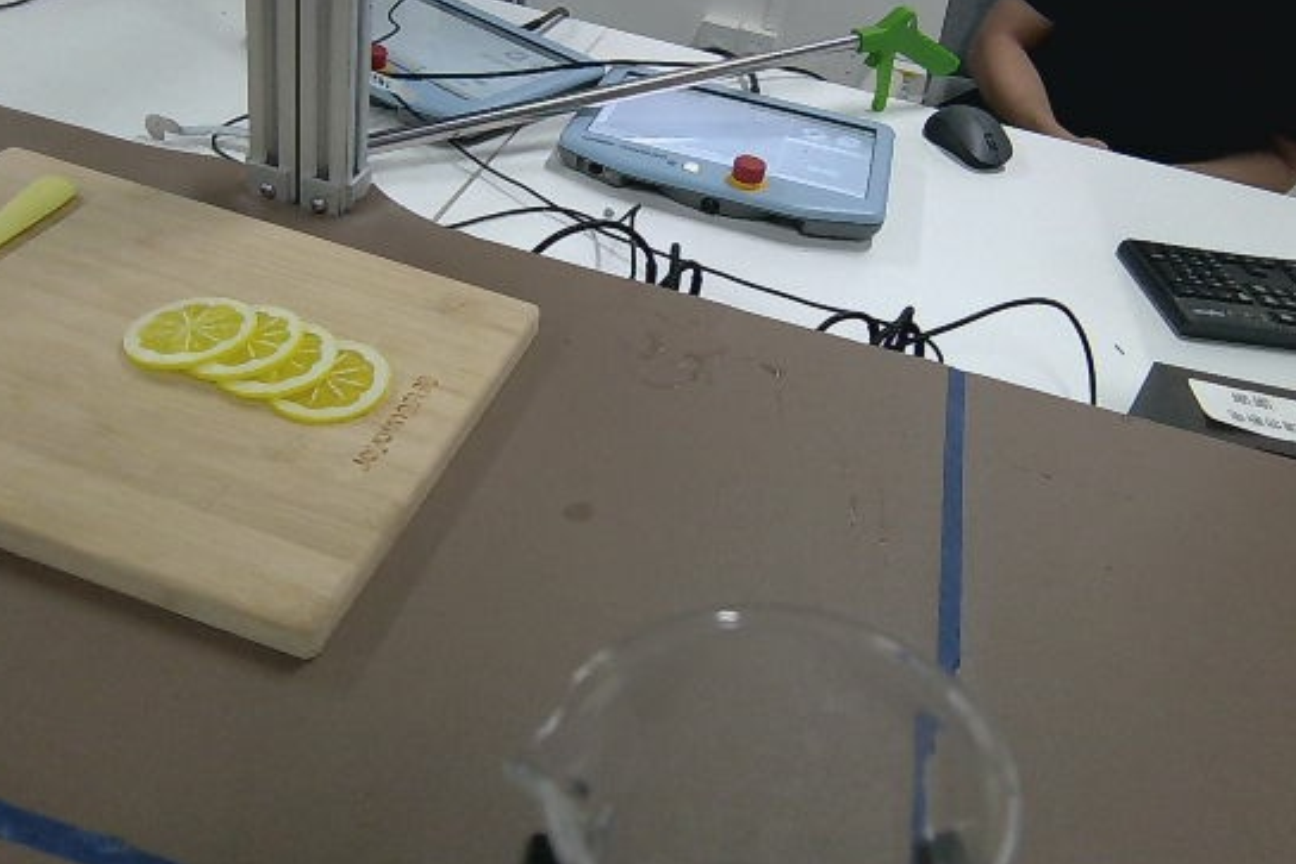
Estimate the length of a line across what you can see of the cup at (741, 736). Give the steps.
Physical size ~ 17.4 cm
Endpoints: (534, 736), (994, 736)
Size in the image = 994 - 534 = 460 px
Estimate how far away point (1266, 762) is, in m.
0.444
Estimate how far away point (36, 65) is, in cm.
98.3
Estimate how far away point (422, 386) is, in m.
0.520
